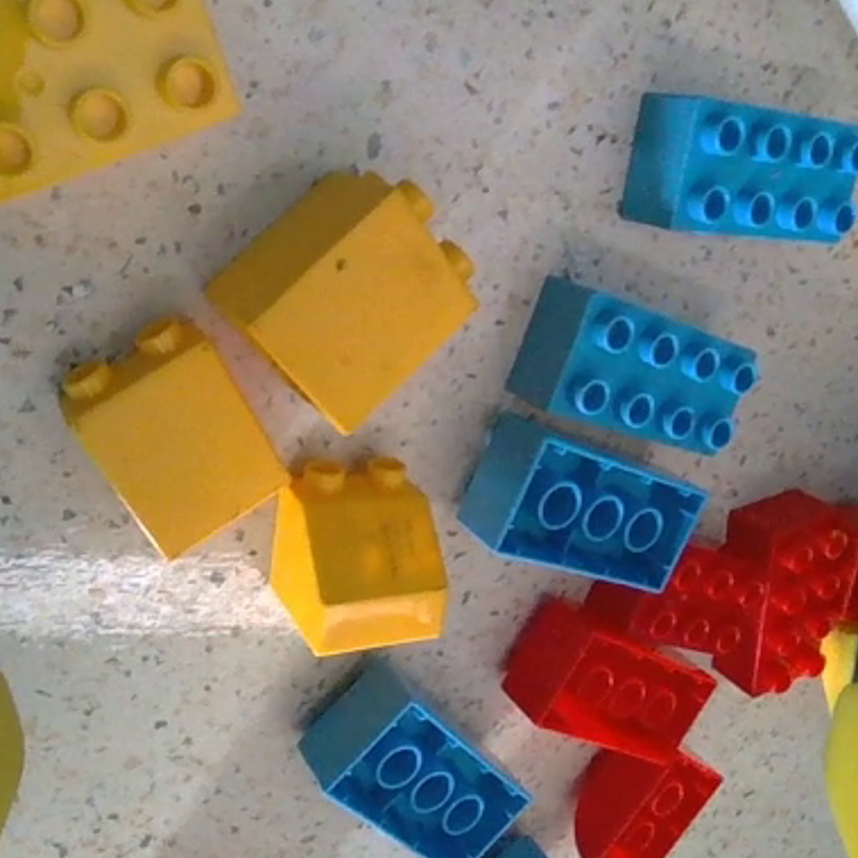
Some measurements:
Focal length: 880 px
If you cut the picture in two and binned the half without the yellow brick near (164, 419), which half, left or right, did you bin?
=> right
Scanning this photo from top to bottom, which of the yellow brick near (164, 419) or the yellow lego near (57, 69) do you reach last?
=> the yellow brick
